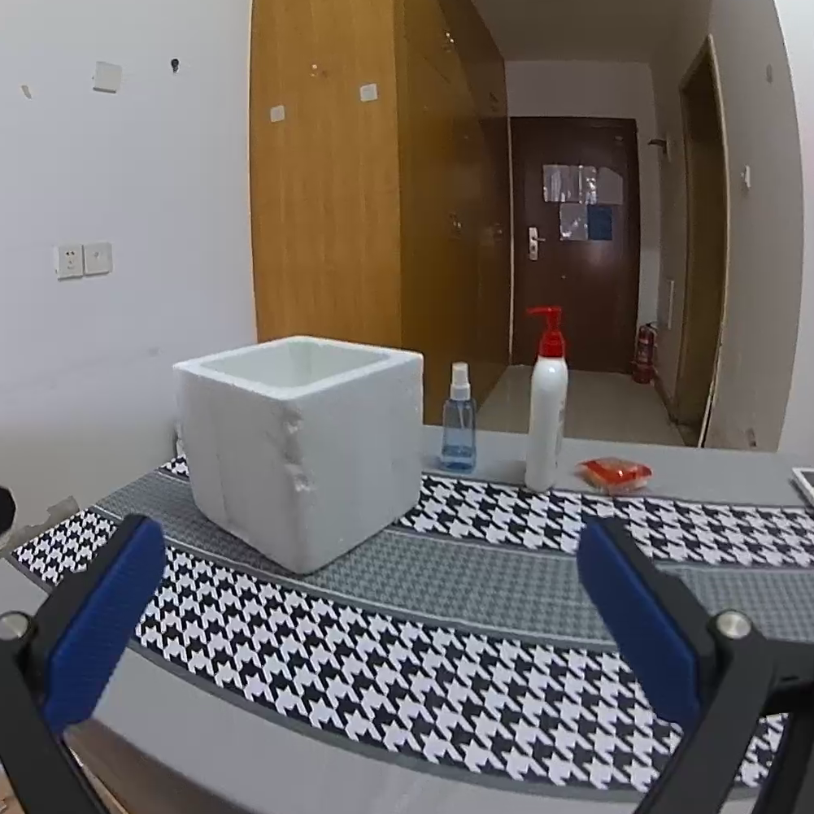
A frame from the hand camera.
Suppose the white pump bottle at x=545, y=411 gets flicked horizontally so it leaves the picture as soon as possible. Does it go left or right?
right

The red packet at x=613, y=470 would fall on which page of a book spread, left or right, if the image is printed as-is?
right

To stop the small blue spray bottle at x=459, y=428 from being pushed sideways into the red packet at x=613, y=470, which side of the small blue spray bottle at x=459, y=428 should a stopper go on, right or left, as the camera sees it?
right

